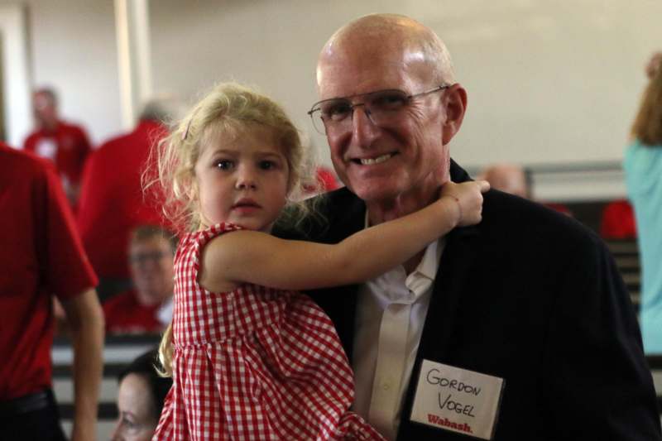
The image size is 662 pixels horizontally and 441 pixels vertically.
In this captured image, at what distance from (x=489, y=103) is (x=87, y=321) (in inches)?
260

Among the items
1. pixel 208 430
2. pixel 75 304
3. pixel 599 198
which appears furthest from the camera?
pixel 599 198

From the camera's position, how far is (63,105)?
9.95 meters

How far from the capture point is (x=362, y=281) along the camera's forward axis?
164 cm

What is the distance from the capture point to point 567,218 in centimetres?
172

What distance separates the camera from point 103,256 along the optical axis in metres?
4.57

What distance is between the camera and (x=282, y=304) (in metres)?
1.69

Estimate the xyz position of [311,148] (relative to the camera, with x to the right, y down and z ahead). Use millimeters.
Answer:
(-37, -139, 1865)

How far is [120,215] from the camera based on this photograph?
4.54m

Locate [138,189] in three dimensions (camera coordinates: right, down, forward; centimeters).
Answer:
(-85, -13, 427)

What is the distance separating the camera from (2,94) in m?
10.1

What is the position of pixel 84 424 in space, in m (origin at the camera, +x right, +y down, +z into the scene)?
(-0.59, 0.49, 2.30)

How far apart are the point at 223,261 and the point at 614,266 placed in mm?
666

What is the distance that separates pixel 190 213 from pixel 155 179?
0.13m

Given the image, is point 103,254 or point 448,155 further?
point 103,254

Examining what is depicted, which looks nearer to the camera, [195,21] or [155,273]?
[155,273]

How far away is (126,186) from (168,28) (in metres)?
5.31

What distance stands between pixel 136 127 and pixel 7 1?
6.11 meters

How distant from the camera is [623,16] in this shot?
8172mm

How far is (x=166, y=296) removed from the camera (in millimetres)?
4051

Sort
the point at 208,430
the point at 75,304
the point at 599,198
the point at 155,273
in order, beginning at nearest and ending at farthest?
the point at 208,430, the point at 75,304, the point at 155,273, the point at 599,198

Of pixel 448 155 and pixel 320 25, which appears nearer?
pixel 448 155

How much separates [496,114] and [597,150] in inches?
36.2
